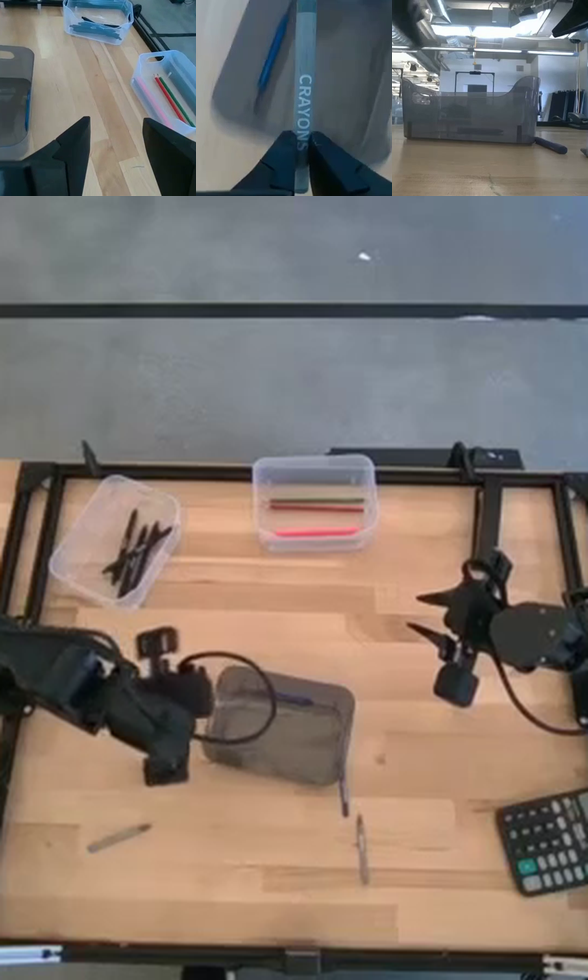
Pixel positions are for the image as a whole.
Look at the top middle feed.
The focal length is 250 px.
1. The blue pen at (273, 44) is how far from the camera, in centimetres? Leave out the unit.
28
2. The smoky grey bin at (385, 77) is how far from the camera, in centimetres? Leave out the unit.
26
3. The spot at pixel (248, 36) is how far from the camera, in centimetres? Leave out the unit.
29
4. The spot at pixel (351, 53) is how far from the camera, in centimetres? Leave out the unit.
27
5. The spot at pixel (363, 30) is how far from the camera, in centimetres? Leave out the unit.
28
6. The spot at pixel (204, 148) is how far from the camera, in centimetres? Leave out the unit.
27
